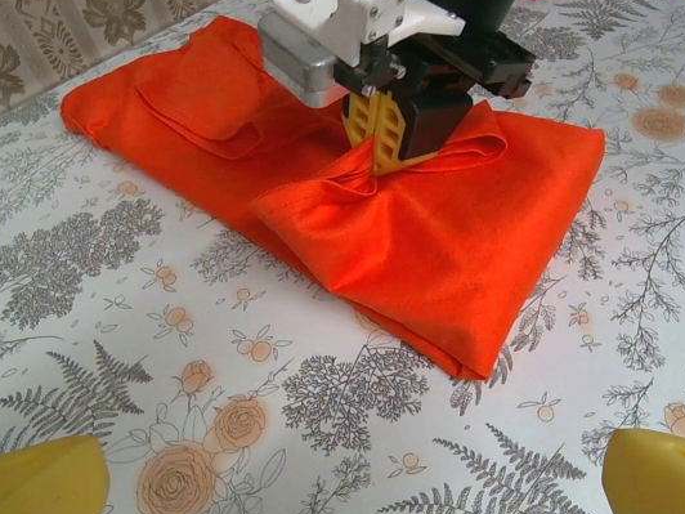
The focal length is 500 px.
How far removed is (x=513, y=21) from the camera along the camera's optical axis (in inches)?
18.89

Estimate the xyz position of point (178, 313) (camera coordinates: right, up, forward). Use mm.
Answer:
(-101, -35, 307)

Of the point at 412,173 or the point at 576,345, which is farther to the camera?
the point at 412,173

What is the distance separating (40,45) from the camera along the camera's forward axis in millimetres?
484

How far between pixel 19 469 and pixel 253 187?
290mm

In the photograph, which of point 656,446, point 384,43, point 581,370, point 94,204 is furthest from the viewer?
point 94,204

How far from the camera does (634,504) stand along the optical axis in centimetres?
8.4

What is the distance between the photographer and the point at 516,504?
8.90 inches

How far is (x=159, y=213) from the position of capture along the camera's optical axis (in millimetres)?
361

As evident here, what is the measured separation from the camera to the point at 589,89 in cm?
40.7

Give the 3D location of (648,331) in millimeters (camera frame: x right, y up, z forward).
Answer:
(169, -41, 273)

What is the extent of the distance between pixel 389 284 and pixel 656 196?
0.200 metres

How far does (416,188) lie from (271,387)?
0.143 m

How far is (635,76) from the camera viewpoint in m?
0.413

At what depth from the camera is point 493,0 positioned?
234 mm

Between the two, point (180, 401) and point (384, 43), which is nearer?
point (384, 43)

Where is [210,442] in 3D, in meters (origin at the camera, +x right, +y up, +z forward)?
(-0.068, -0.096, 0.256)

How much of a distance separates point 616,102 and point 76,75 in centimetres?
51.1

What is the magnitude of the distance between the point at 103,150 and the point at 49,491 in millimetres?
386

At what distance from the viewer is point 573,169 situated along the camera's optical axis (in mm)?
301

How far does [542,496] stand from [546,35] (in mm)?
402

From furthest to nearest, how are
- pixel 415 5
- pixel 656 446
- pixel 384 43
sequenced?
pixel 415 5, pixel 384 43, pixel 656 446

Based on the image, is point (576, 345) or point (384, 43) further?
point (576, 345)
